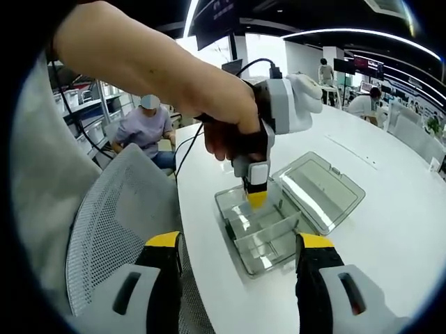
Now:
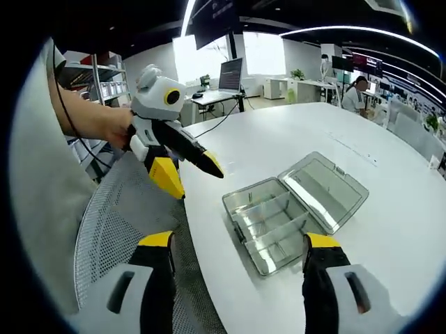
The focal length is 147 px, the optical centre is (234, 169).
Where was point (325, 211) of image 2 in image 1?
[319, 211]
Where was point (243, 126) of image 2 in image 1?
hidden
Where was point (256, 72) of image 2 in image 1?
[258, 73]
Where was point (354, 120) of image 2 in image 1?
[353, 122]
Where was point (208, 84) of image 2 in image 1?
hidden
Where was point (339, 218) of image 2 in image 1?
[334, 218]
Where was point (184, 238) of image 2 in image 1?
hidden
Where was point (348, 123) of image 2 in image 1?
[346, 125]
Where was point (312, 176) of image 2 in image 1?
[307, 175]
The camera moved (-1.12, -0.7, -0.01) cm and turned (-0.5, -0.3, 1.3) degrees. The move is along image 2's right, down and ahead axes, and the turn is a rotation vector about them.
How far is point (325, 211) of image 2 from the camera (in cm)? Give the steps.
Same point in image 1: (319, 211)
Lens distortion: too large to triangulate
Depth ≈ 21.2 cm
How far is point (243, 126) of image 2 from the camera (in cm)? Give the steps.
Same point in image 1: hidden, so can't triangulate
Depth ≈ 66.1 cm
